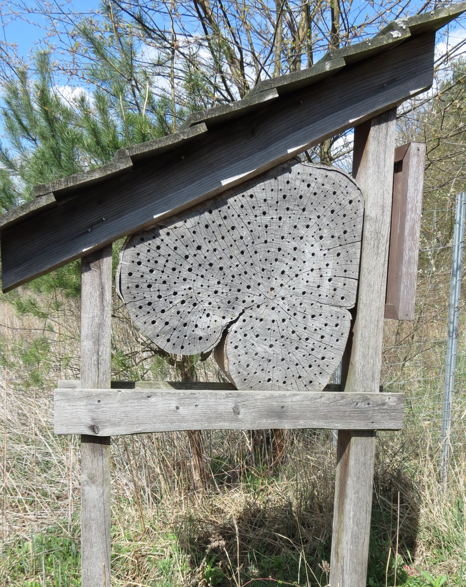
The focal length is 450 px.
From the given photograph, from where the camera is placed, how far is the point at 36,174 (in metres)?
3.02

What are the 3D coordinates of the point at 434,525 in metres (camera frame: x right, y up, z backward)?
(1.29, -1.48, -2.87)

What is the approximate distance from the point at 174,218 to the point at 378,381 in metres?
1.10

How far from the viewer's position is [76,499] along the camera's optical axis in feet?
11.1

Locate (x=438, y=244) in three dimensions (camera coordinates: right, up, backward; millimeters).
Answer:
(2897, 693, -6316)

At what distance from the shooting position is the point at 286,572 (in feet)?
9.09

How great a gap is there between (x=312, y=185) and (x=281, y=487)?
8.30 feet

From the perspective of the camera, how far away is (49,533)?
119 inches

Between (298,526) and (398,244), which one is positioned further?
(298,526)

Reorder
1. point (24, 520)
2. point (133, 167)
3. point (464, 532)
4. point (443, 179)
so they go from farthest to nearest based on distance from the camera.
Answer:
point (443, 179), point (24, 520), point (464, 532), point (133, 167)

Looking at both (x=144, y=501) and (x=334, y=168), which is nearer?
(x=334, y=168)

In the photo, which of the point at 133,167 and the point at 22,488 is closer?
the point at 133,167

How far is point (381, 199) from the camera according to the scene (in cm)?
190

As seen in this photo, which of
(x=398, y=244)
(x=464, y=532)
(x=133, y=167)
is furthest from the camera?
(x=464, y=532)

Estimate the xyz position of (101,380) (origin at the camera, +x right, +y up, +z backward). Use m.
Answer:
(-0.49, -0.32, -1.67)

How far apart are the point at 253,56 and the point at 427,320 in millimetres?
2934

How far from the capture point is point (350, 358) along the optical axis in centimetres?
195

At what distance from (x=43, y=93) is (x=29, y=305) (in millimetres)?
1533

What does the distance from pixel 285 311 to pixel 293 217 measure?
376mm

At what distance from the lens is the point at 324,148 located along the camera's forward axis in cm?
409

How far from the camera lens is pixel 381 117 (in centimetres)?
189

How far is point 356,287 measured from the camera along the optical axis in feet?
6.15

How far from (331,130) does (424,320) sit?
10.7 ft
